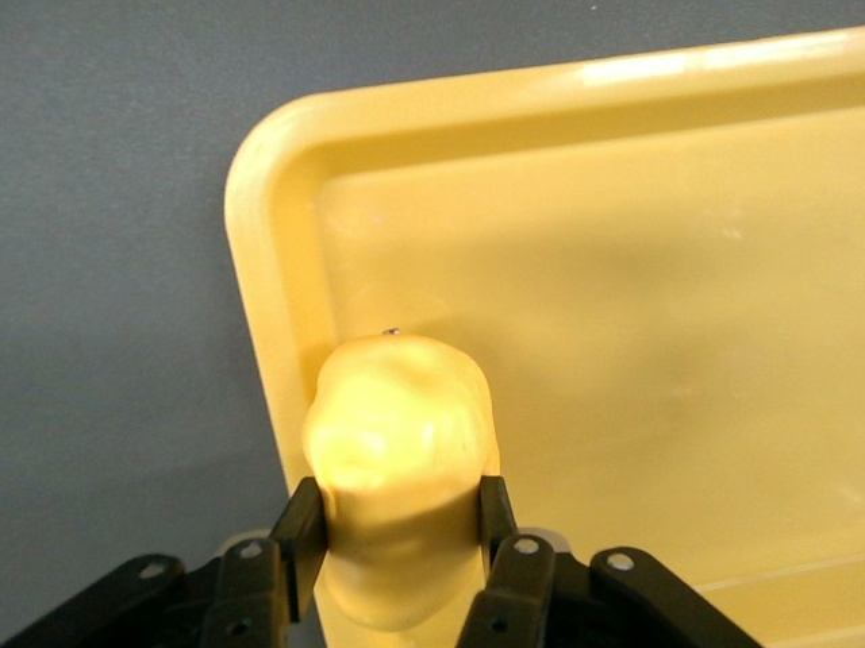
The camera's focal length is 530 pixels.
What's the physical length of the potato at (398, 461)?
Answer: About 3.5 inches
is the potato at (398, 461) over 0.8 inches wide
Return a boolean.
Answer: True
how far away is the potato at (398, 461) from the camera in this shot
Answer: About 5.7 inches
